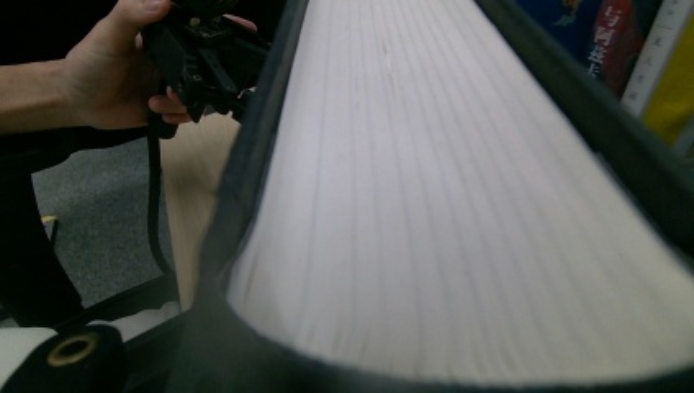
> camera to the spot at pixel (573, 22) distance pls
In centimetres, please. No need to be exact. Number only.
25
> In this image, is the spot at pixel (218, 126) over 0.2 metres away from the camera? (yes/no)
Yes
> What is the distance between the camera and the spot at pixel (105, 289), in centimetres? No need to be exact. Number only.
109
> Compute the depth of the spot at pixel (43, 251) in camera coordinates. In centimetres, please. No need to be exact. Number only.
40
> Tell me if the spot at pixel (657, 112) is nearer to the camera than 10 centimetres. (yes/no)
No
